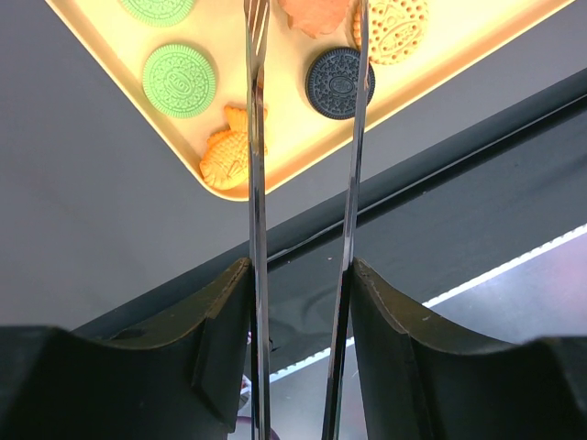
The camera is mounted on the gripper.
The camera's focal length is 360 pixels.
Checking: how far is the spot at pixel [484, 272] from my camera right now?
354 mm

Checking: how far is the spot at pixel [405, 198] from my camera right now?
308 mm

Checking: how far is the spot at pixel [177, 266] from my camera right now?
302 mm

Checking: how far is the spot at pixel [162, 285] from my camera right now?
312 mm

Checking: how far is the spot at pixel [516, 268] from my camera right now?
358 mm

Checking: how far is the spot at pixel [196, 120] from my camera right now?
242 mm

